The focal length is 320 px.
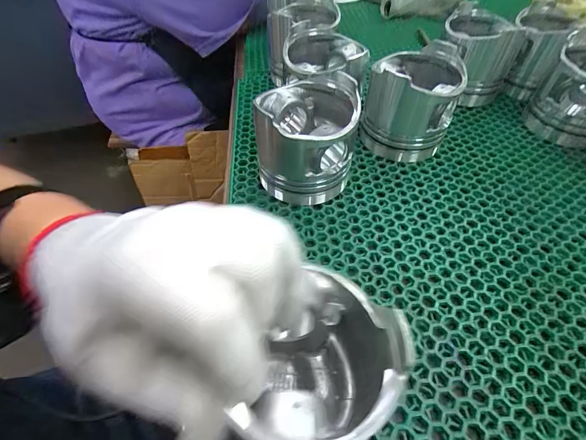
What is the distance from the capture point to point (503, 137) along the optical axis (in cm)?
37.3

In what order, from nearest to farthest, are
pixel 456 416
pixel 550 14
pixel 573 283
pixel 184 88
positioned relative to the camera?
pixel 456 416 → pixel 573 283 → pixel 550 14 → pixel 184 88

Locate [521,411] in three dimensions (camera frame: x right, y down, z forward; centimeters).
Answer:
(13.9, 11.6, 19.6)

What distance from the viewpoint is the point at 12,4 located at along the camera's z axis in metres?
0.858

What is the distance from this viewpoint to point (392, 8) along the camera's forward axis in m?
0.584

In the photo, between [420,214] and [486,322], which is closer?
[486,322]

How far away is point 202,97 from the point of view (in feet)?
2.571

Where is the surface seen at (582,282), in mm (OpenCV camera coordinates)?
(226, 49, 253)

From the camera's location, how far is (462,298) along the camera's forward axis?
24.4 cm

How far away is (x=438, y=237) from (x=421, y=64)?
19.4cm

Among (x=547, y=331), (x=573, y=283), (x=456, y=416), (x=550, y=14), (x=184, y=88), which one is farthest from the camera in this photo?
(x=184, y=88)

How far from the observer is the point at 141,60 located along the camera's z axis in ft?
2.107

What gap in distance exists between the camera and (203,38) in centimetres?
57.2

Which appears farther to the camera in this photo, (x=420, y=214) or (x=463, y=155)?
(x=463, y=155)

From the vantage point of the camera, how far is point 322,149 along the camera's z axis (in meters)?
0.260

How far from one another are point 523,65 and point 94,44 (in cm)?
74.5

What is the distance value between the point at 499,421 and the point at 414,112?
10.05 inches

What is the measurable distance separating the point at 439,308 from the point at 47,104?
1343 millimetres

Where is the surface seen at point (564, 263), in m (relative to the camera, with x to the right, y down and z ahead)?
(0.222, 0.036, 0.265)

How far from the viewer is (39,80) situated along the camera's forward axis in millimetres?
1028

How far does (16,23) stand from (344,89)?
43.44 inches

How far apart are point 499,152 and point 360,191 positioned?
170 millimetres

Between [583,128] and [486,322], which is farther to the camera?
[583,128]
